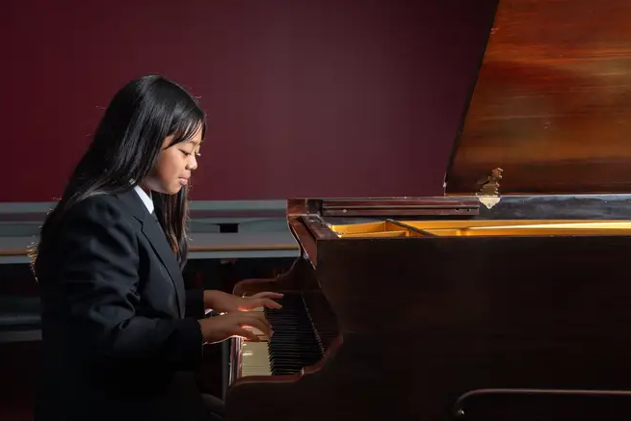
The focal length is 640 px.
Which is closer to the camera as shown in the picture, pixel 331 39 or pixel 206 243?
pixel 206 243

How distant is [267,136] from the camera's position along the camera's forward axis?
349cm

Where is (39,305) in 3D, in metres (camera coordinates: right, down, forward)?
(-1.14, 0.39, 2.65)

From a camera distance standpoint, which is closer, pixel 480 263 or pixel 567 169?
pixel 480 263

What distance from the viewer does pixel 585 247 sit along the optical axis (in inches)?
36.3

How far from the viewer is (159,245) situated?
3.97 feet

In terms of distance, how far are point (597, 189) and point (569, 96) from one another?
270 mm

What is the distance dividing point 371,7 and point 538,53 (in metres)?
2.17

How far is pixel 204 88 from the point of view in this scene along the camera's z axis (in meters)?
3.43

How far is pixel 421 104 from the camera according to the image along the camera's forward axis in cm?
358

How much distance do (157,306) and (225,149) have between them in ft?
7.77

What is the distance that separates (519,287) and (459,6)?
9.73 feet

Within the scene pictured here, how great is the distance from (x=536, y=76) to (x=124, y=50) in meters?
2.43

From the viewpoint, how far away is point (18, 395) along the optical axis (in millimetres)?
2618

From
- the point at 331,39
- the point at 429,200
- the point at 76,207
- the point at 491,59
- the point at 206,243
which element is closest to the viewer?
the point at 76,207

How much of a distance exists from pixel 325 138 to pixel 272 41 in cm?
59

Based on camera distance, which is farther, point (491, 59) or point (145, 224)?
point (491, 59)

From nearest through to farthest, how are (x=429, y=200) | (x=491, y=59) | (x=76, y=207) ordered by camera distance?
1. (x=76, y=207)
2. (x=491, y=59)
3. (x=429, y=200)

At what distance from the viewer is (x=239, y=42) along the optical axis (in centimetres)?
343

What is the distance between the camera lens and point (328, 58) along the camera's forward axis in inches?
138

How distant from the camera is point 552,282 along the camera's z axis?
924mm

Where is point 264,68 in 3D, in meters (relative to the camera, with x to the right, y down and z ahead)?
(-0.28, -0.76, 3.45)

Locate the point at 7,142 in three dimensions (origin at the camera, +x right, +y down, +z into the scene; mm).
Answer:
(-1577, -350, 3278)
